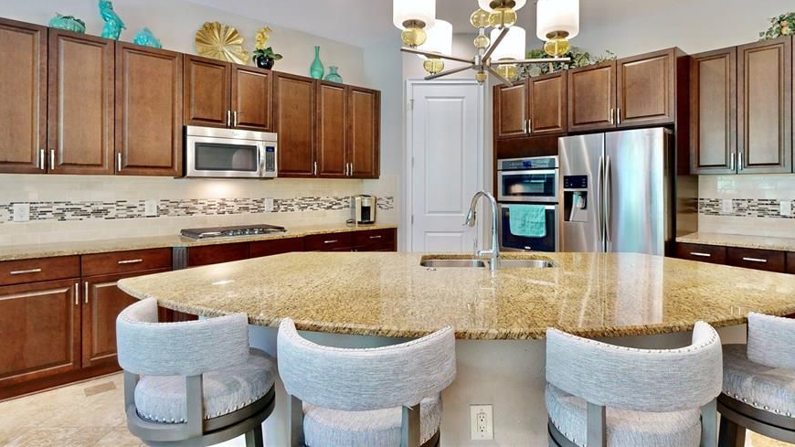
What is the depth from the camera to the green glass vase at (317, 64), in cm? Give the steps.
Edge pixels: (319, 46), (312, 78)
Real size parallel to the image plane ≈ 31.8 cm
Apparent size = √((319 − 312)² + (78 − 46)²) = 33 px
Focal length ≈ 440 px
Depth = focal length × real size ÷ apparent size = 440 × 31.8 ÷ 33 = 424.0 cm
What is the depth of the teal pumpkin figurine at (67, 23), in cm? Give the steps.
Edge pixels: (49, 20), (85, 28)
Real size parallel to the image plane ≈ 24.3 cm
Apparent size = √((85 − 49)² + (28 − 20)²) = 37 px
Depth = focal length × real size ÷ apparent size = 440 × 24.3 ÷ 37 = 289.0 cm
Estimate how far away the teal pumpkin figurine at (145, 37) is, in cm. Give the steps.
Edge pixels: (132, 39), (162, 45)
Real size parallel to the image plane ≈ 22.4 cm
Apparent size = √((162 − 132)² + (45 − 39)²) = 31 px
Depth = focal length × real size ÷ apparent size = 440 × 22.4 ÷ 31 = 317.9 cm
